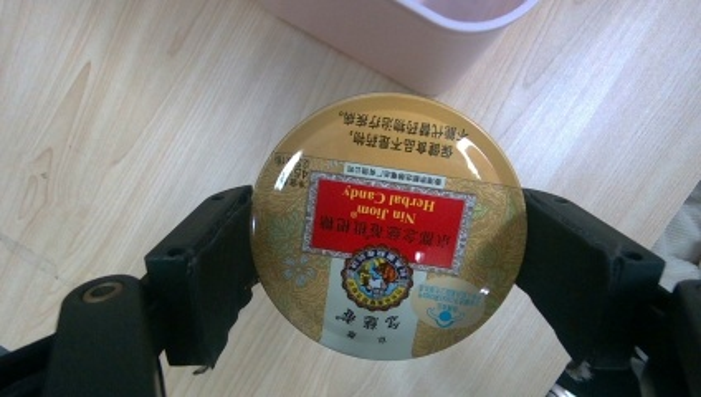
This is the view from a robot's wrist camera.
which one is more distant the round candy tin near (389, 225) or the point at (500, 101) The point at (500, 101).
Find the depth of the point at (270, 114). 25.3 centimeters.
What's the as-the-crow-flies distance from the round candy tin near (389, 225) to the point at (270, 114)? 19.0 centimeters.
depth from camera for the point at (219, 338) 7.5 centimeters.
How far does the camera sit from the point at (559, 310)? 7.9 centimeters.
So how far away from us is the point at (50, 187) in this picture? 27.5 centimeters.
